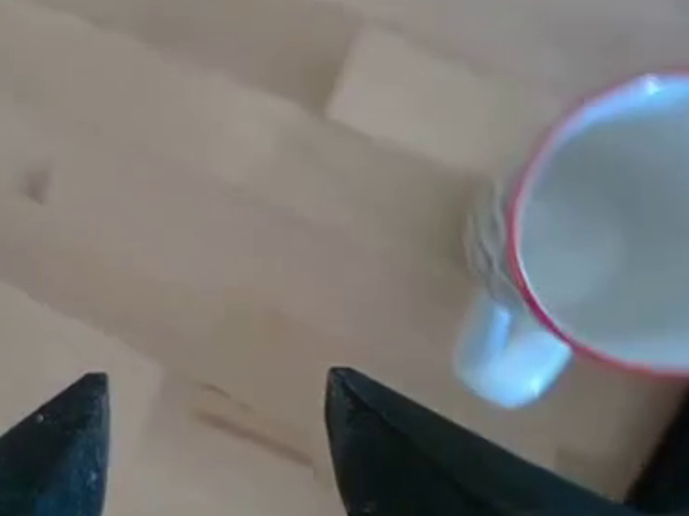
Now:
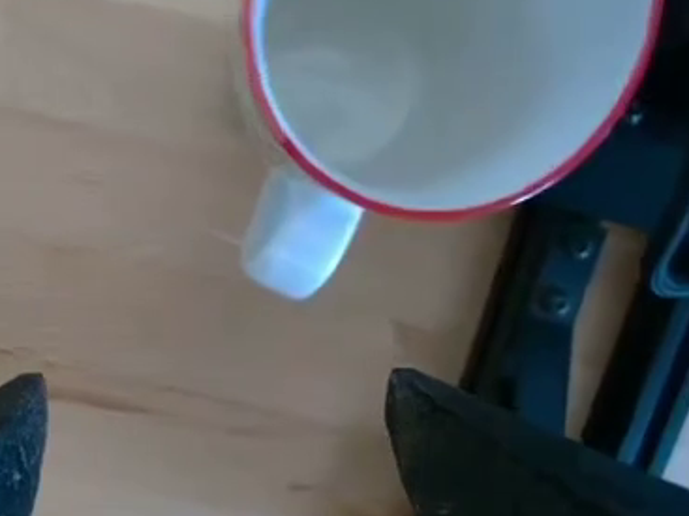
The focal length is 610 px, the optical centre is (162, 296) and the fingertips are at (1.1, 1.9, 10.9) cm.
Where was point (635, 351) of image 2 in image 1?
out of view
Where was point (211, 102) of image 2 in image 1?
[437, 235]
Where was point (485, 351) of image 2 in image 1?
[647, 486]
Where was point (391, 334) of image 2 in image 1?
[557, 454]
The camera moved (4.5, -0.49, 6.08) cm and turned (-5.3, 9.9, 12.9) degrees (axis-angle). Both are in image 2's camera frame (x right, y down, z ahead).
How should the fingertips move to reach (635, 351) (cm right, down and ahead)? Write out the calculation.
Same point in image 1: out of view, so can't triangulate
Depth ≈ 22.4 cm
Right of the camera ≈ 17.6 cm
Down from the camera ≈ 2.1 cm
From the fingertips = (right, down, depth) - fingertips = (17.6, 2.1, 22.4) - (1.1, 1.9, 10.9) = (16.5, 0.2, 11.5) cm
Between the fingers? no
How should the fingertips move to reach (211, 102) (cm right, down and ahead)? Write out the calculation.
Same point in image 1: (437, 235)
Lens distortion: small
With the camera's turn undone = (437, 235) rotated by (5.3, -9.9, -12.9) degrees = (297, 136)
Parallax in x = 297 - 211 = 86 px
Pixels from centre = 297 - 162 = 135 px
Depth = (focal length · move right - pixels from centre · move ahead) / parallax = (610 · 4.5 - 135 · 6.08) / 86 = (2745 - 820.8) / 86 = 1924.2 / 86 = 22.4 cm
Right of the camera = (x - centre x) · depth / focal length = (211 - 162) · 22.4 / 610 = 1.8 cm
Down from the camera = (y - centre y) · depth / focal length = (102 - 296) · 22.4 / 610 = -7.1 cm
From the fingertips = (right, down, depth) - fingertips = (1.8, -7.1, 22.4) - (1.1, 1.9, 10.9) = (0.7, -9.0, 11.5) cm
Between the fingers? no
